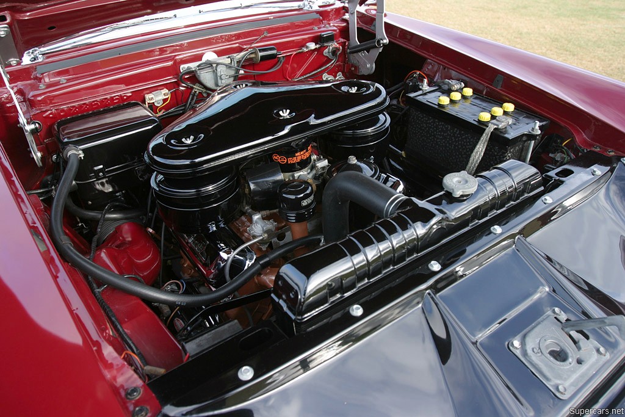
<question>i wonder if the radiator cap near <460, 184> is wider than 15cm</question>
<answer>No.</answer>
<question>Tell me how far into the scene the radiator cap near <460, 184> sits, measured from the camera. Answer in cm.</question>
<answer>97.4cm.</answer>
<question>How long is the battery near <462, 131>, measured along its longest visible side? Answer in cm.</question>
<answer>29.8cm.</answer>
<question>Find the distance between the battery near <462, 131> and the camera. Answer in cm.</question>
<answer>124.2cm.</answer>
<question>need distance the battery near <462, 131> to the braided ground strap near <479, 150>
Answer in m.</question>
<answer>0.066m.</answer>
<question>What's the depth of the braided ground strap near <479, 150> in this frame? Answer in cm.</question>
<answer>120.2cm.</answer>
